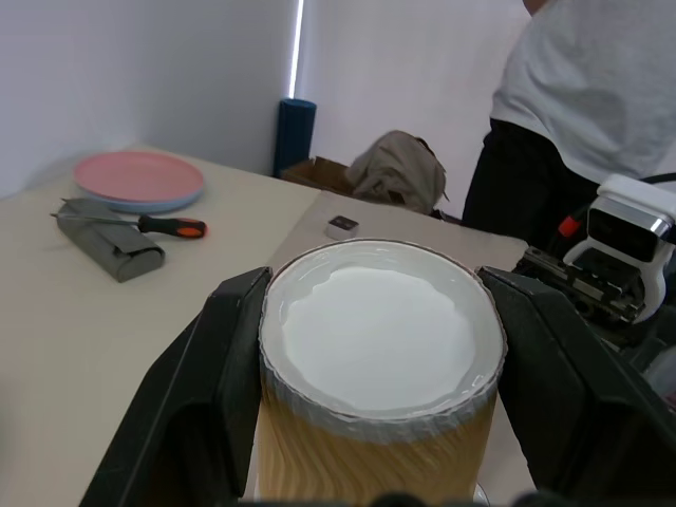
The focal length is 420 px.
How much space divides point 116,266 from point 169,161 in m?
0.312

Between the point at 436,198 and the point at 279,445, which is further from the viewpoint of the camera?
the point at 436,198

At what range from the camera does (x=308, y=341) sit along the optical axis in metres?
0.082

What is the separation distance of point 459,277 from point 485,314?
0.011 m

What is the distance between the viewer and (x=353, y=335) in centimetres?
8.4

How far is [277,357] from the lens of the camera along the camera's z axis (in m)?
0.080

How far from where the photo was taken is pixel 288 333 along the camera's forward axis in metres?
0.084

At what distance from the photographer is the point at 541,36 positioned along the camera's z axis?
82.7cm

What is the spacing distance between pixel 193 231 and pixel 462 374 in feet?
1.734

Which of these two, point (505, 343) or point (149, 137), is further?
point (149, 137)

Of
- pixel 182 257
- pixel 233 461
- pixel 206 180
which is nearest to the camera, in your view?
pixel 233 461

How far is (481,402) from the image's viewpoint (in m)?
0.075

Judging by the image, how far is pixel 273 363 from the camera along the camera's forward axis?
0.257 ft

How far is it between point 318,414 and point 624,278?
10.66 inches

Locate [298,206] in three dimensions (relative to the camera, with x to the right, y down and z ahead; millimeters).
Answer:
(-66, -84, 709)

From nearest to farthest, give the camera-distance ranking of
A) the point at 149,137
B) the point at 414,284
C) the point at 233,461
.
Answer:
the point at 233,461 < the point at 414,284 < the point at 149,137

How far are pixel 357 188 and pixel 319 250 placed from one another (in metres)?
1.167

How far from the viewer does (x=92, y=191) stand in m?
0.553

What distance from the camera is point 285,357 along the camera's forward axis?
0.260 ft

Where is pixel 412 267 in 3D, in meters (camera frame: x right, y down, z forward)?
(0.018, 0.003, 0.098)

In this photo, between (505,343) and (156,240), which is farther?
(156,240)

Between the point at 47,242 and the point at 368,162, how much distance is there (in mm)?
879

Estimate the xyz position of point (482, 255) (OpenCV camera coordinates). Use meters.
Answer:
(0.254, -0.001, 0.727)
